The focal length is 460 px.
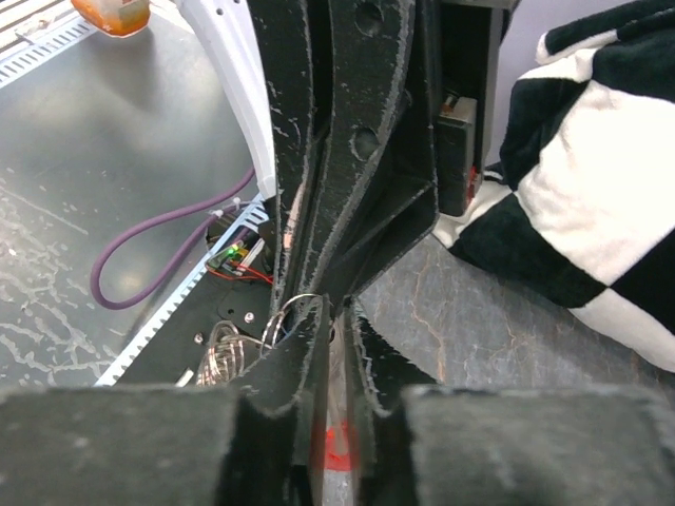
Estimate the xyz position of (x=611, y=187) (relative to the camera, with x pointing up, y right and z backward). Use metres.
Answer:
(0.061, 0.252, -0.415)

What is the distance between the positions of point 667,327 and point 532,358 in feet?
0.45

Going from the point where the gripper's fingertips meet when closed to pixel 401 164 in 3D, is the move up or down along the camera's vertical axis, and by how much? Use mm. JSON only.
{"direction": "up", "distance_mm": 49}

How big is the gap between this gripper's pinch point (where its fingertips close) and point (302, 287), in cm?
1.3

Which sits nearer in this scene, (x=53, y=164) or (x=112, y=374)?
(x=112, y=374)

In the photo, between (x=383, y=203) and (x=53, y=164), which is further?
(x=53, y=164)

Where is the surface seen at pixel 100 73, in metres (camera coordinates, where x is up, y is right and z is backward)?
(0.237, -0.312, -0.601)

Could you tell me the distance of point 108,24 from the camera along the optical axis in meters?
0.62

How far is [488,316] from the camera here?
53.8 cm

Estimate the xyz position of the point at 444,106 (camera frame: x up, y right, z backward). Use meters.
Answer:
(0.047, 0.035, -0.147)

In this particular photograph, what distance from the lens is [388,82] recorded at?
0.12m

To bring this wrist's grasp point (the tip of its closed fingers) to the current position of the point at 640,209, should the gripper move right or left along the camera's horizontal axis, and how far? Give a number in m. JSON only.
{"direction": "right", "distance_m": 0.274}

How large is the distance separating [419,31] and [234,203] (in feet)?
1.46

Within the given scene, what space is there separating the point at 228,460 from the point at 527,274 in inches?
20.15

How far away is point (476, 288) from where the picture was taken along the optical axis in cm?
55.5

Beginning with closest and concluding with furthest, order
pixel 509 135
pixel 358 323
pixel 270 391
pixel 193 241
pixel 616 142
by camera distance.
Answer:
pixel 270 391 → pixel 358 323 → pixel 616 142 → pixel 509 135 → pixel 193 241

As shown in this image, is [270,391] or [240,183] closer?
[270,391]

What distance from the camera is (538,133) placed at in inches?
18.54

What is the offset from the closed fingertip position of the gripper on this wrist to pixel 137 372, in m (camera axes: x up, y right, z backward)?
(-0.094, -0.185, -0.272)

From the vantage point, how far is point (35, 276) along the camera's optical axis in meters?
0.45

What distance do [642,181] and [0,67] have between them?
73.2 cm

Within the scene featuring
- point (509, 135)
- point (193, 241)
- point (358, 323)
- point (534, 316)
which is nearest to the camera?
point (358, 323)

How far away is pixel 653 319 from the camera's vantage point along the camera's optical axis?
43.8 cm

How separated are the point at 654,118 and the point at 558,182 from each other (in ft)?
0.31

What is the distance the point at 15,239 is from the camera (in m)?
0.46

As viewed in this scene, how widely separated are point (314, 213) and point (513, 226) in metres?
0.40

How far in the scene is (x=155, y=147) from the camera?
21.98 inches
